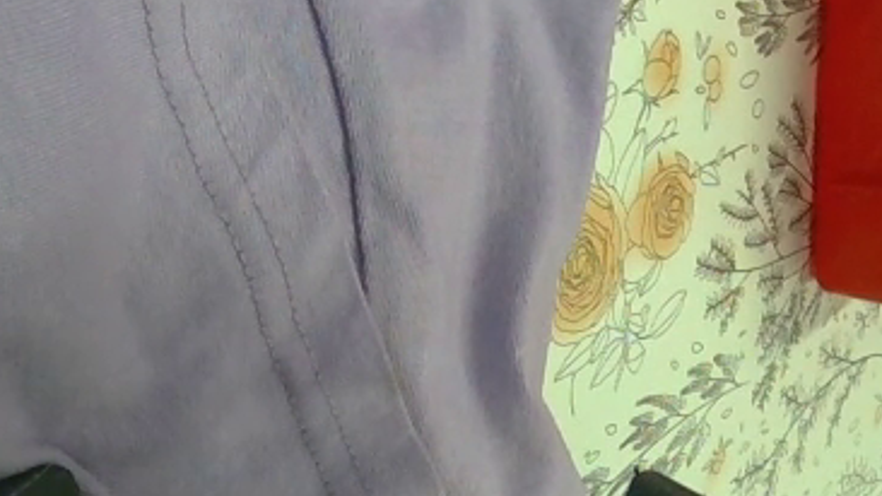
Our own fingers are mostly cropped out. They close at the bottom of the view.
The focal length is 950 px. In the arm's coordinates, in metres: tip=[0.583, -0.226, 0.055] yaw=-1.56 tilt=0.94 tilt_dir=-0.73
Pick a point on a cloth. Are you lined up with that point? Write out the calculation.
Cloth: at (131, 138)
Spot straight below the gripper: (242, 450)
Offset right in the picture ~ -0.017 m
Offset up in the picture ~ 0.054 m
Picture right, in the arm's axes = (cos(yaw), sin(yaw)) = (cos(-1.56), sin(-1.56)) = (0.011, -1.000)
Picture up, in the arm's axes = (-sin(yaw), cos(yaw)) = (1.000, 0.011)
Move = offset right * picture right + offset up * picture up = -0.017 * (0.011, -1.000) + 0.054 * (1.000, 0.011) = (0.054, 0.018) m
New position = tip + move = (0.583, -0.226) + (0.054, 0.018) = (0.637, -0.208) m
Length of the move = sqrt(0.054**2 + 0.018**2) = 0.057 m
Lined up (within 0.02 m)? 0.057 >= 0.02, so no
